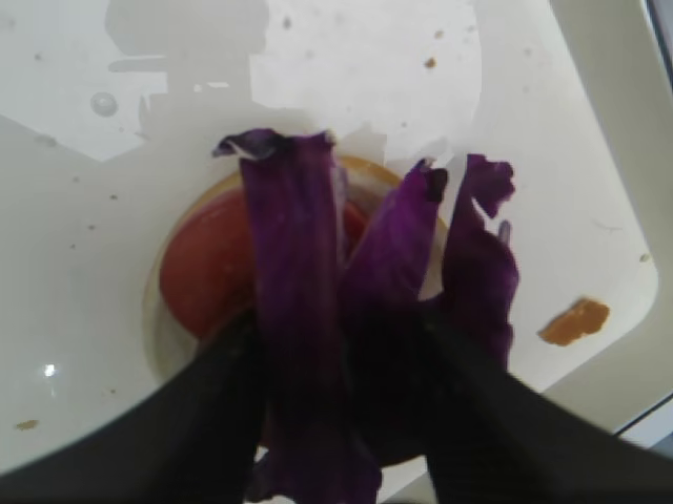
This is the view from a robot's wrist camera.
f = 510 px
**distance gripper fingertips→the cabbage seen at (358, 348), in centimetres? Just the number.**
0.6

